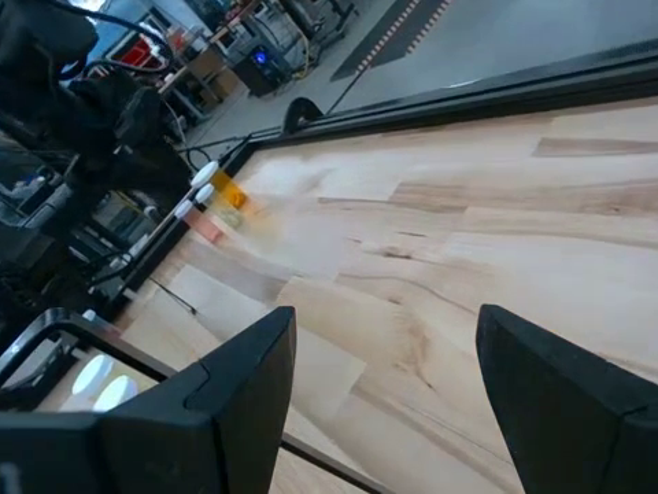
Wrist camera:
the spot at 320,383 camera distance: 29.3 cm
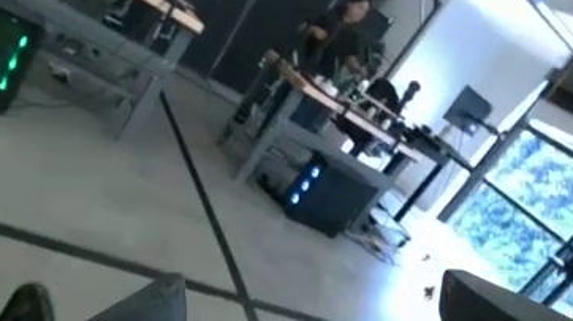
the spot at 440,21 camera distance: 396.7 cm
